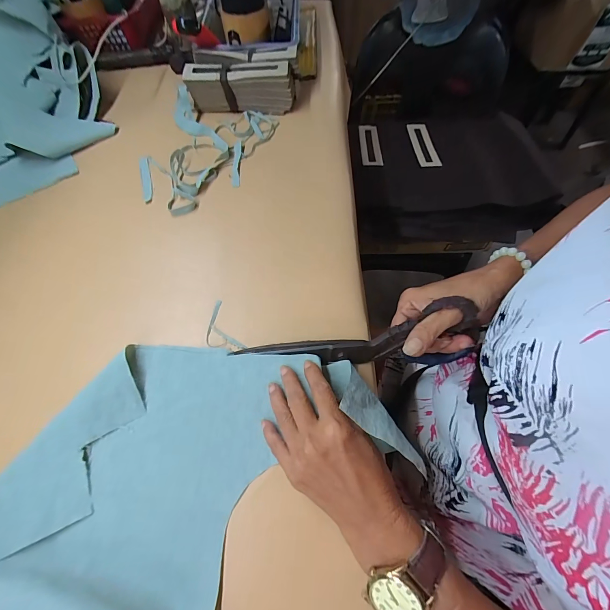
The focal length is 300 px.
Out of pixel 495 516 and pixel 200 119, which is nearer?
pixel 495 516

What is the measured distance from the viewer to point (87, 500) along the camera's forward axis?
252mm

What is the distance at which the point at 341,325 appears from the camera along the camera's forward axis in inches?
27.07

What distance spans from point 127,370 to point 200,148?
1.126 ft

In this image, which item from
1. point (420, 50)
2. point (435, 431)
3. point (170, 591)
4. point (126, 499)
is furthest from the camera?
point (420, 50)

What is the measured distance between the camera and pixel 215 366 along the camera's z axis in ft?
0.989

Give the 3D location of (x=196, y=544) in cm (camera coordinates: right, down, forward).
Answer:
(-8.6, 18.9, 23.9)

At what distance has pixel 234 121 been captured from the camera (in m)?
0.494

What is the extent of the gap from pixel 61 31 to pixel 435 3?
0.746 metres

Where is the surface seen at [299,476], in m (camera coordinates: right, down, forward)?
(-0.004, 0.127, 0.224)

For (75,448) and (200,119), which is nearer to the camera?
(75,448)

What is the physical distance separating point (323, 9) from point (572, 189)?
1745 millimetres

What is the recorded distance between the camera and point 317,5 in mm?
658

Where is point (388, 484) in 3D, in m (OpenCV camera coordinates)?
(0.060, 0.129, 0.219)

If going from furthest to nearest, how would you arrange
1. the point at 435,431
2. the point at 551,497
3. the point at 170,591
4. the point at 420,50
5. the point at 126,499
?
the point at 420,50 > the point at 435,431 > the point at 126,499 > the point at 170,591 > the point at 551,497

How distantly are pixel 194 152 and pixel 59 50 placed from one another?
0.274 m

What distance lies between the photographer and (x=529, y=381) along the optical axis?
18.2cm

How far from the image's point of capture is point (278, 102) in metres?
0.479

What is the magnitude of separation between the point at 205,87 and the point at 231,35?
9.7cm

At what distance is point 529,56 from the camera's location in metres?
1.226

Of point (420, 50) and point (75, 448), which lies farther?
point (420, 50)

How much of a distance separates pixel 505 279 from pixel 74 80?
0.643 meters

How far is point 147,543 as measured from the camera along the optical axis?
0.778ft
